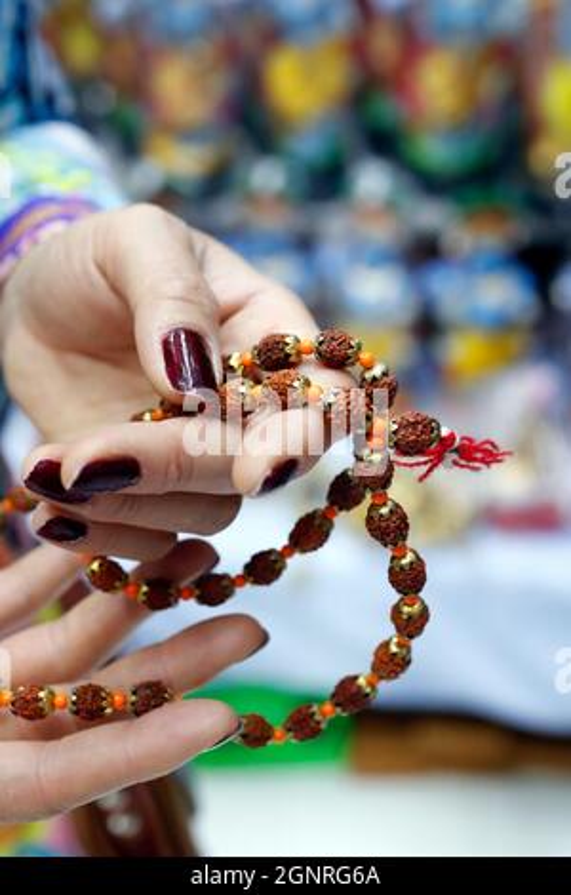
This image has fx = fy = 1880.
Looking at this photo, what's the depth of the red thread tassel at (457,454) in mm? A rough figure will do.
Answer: 550
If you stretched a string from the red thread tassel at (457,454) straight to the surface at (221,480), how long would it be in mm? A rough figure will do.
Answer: 74
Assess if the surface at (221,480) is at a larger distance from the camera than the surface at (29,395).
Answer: nope
